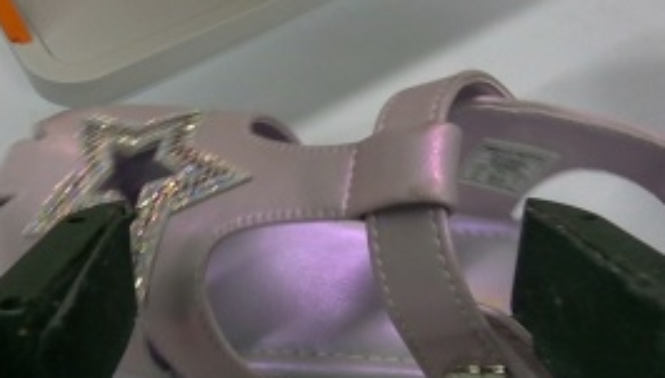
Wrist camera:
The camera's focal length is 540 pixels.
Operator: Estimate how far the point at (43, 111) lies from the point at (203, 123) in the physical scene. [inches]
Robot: 3.7 inches
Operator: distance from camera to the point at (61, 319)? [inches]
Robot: 2.5 inches
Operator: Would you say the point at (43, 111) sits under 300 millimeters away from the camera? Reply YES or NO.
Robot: YES
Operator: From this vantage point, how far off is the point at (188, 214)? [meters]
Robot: 0.108 meters
